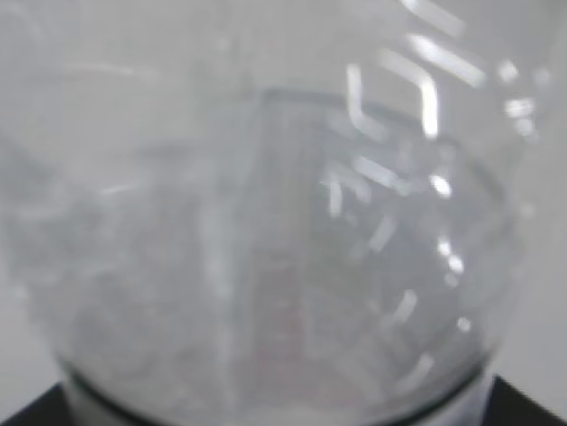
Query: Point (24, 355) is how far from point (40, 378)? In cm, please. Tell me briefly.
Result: Roughly 2.0 centimetres in a straight line.
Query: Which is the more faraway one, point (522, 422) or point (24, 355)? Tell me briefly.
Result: Point (24, 355) is more distant.
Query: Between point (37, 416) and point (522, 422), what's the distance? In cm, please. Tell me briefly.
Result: About 6.7 centimetres.
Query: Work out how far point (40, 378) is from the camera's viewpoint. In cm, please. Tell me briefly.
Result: Roughly 36.1 centimetres.
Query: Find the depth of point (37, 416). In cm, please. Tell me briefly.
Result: Roughly 7.7 centimetres.
